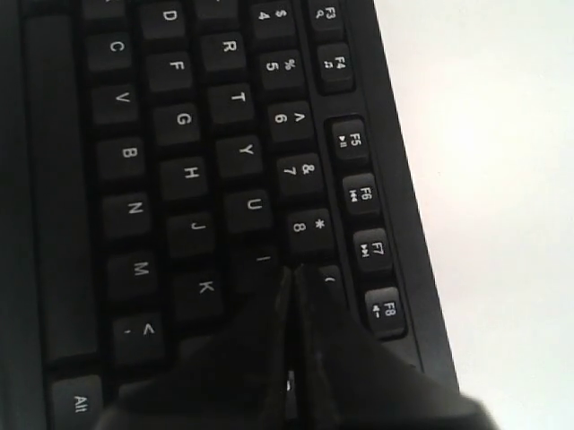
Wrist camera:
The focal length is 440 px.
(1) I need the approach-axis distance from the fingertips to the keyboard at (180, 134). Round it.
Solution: 0.04 m
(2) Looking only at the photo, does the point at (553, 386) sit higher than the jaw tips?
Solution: no
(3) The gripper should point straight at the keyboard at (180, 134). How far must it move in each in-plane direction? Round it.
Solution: 0.04 m left; 0.04 m up
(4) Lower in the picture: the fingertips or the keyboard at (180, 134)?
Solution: the fingertips
